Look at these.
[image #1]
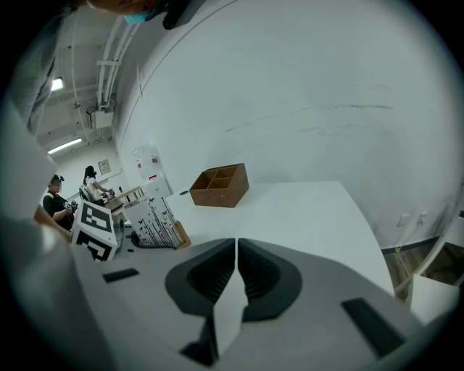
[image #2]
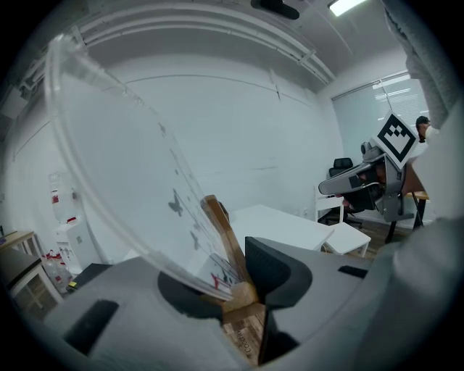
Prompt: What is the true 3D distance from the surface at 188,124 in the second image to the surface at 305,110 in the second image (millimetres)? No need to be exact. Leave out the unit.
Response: 1934

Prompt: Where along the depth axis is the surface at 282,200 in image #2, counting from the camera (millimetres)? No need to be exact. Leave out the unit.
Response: 1277

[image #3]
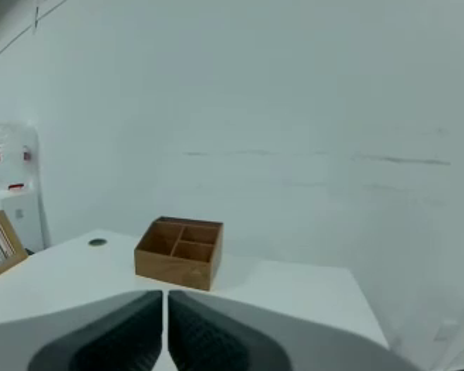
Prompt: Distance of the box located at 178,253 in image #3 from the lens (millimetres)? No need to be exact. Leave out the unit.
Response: 495

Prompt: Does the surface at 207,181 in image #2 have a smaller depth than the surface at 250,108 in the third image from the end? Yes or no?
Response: no

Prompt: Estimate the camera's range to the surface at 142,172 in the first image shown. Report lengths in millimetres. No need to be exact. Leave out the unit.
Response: 1141

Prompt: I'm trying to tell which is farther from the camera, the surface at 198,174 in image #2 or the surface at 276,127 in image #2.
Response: surface at 276,127 in image #2

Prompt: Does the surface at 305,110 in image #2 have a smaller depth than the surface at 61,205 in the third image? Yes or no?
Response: no

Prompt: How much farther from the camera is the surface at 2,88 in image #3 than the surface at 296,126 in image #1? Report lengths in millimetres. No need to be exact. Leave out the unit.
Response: 526

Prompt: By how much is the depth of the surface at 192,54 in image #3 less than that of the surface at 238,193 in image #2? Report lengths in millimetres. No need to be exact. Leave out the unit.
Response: 274

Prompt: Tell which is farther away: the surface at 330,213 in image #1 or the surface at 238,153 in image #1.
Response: surface at 238,153 in image #1

